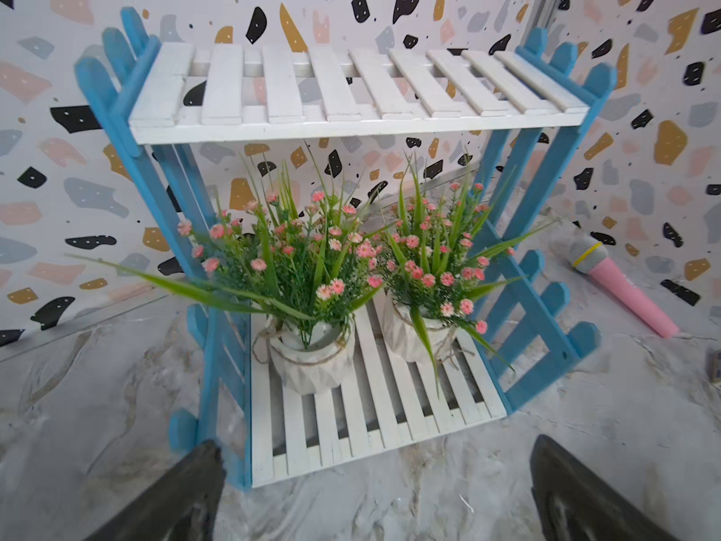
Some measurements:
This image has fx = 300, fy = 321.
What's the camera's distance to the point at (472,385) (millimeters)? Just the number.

351

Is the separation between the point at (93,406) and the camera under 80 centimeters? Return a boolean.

True

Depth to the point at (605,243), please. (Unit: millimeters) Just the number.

567

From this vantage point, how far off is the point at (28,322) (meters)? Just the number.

0.383

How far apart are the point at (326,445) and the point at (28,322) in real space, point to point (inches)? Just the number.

15.3

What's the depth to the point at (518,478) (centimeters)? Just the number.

30.0

